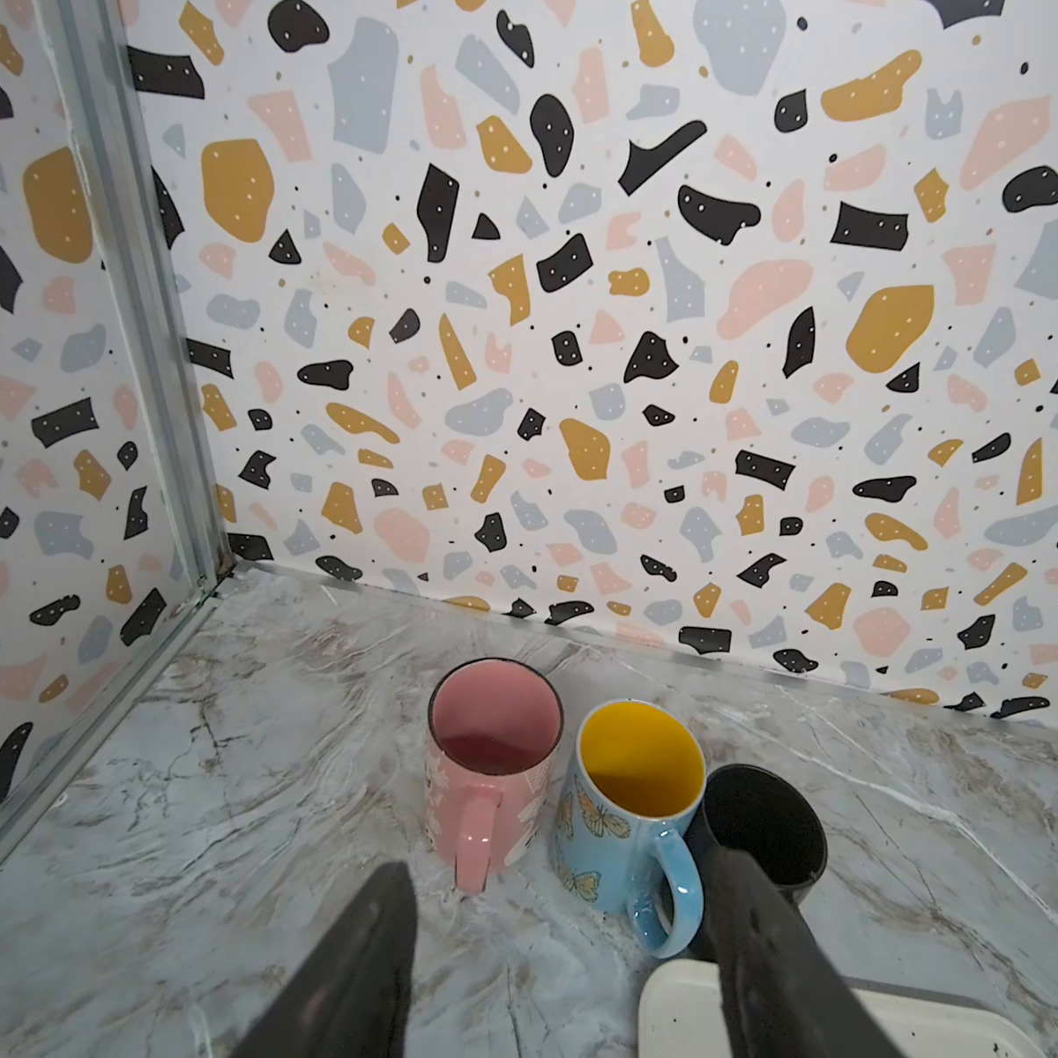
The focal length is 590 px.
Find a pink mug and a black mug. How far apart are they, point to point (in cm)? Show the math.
Pink mug: pixel (497, 714), depth ≈ 42.4 cm
Black mug: pixel (756, 817), depth ≈ 41.7 cm
Offset across the image ≈ 19.4 cm
Depth offset = 42.4 - 41.7 = 0.7 cm
Total distance = sqrt(offset across the image^2 + depth offset^2) = sqrt(19.4^2 + 0.7^2) = 19.4 cm
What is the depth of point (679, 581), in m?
0.609
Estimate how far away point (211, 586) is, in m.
0.617
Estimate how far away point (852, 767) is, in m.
0.549
